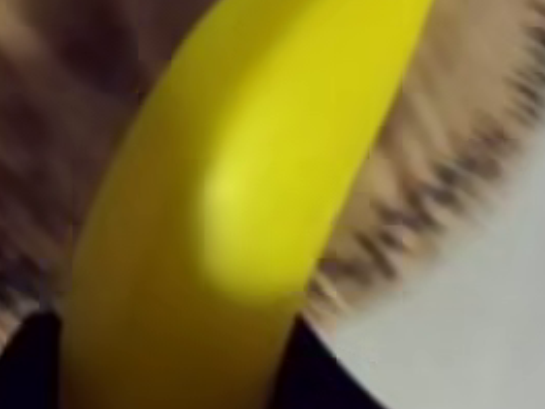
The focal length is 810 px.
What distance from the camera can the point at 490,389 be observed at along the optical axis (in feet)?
1.056

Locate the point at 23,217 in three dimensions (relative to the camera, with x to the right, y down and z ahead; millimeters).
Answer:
(-74, 4, 231)

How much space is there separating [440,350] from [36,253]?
0.160m

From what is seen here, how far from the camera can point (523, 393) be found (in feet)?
1.081

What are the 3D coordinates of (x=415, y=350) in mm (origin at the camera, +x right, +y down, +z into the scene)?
(55, 56, 302)

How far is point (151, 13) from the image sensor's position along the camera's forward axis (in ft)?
0.752

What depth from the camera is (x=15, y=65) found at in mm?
221

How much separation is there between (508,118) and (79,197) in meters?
0.147

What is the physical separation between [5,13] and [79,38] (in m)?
0.023

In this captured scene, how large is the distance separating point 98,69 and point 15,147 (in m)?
0.034

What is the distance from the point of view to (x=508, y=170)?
0.907 ft

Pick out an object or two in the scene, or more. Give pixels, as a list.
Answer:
- banana (252, 176)

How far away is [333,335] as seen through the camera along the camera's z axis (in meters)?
0.286

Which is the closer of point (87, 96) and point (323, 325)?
point (87, 96)

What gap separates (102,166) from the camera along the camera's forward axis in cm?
23.8

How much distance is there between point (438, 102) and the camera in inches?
10.36

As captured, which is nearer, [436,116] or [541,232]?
[436,116]

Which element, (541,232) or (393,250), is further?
(541,232)
